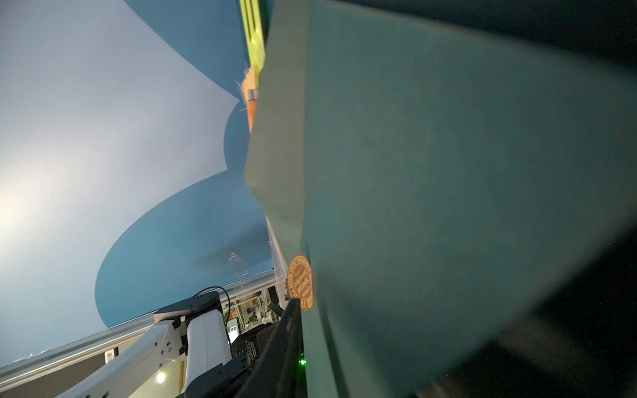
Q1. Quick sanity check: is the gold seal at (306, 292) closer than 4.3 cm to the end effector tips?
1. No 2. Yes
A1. 2

